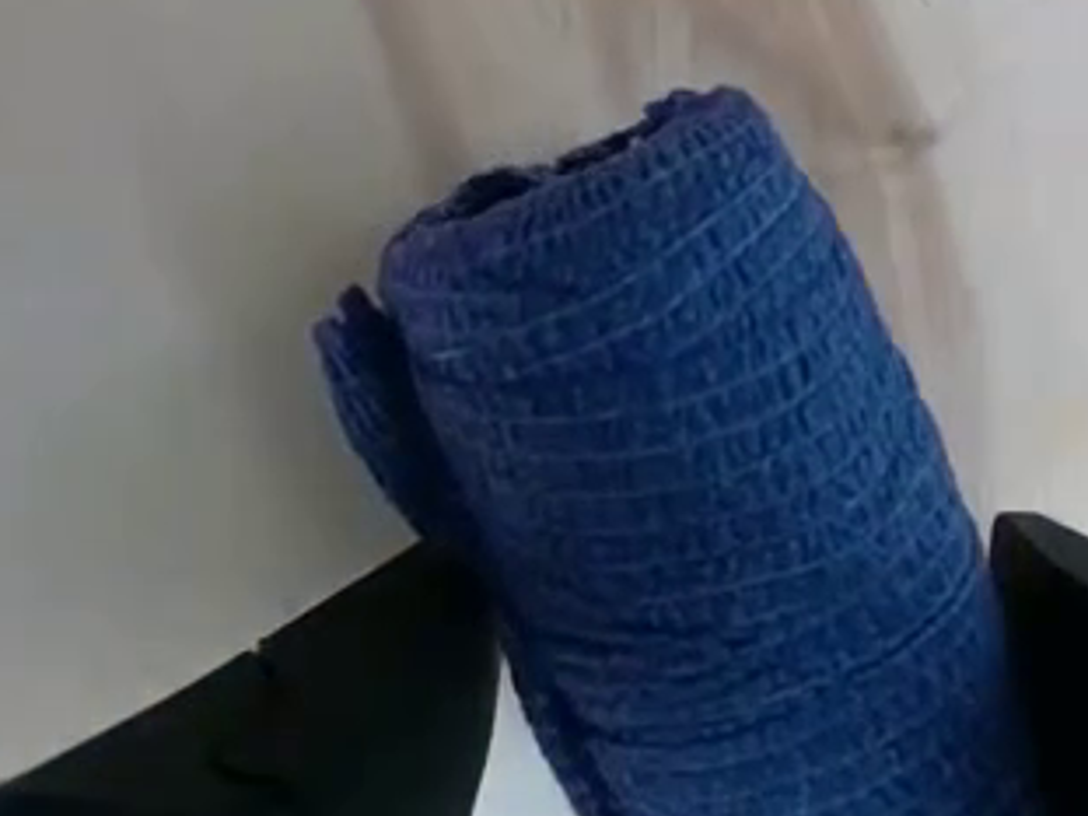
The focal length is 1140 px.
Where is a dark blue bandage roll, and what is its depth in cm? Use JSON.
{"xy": [676, 499], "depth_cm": 8.3}
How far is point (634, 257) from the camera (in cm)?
7.9
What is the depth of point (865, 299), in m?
0.09
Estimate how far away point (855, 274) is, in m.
0.09
